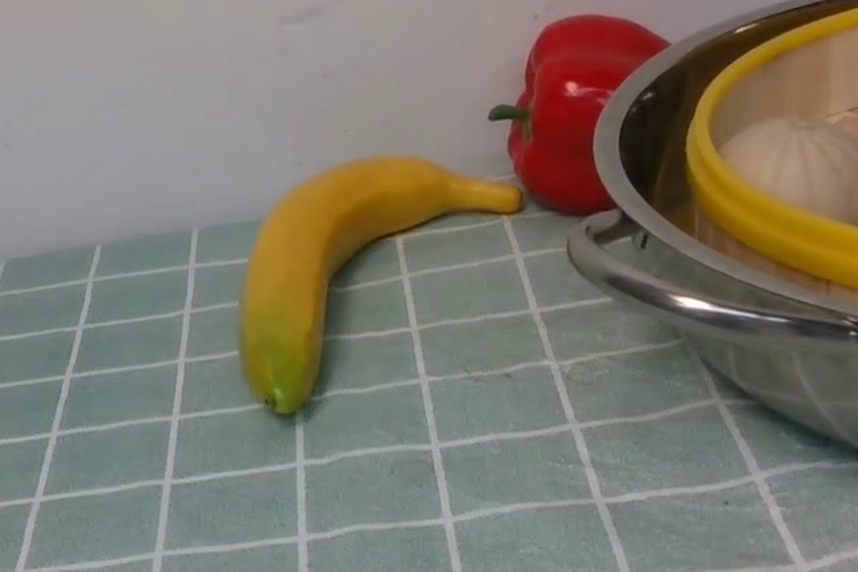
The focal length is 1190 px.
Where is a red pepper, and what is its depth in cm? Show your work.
Position in the image: (596, 48)
Edge pixels: (536, 199), (601, 14)
Apparent span = √((601 − 536)² + (199 − 14)²) = 196 px
Physical span ≈ 7.8 cm
Depth = focal length × physical span / apparent span = 1190 × 7.8 / 196 = 47.4 cm
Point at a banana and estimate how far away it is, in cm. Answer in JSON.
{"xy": [371, 197], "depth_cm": 50.1}
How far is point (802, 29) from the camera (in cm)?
43.5
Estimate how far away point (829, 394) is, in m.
0.34
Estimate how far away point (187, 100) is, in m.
0.52
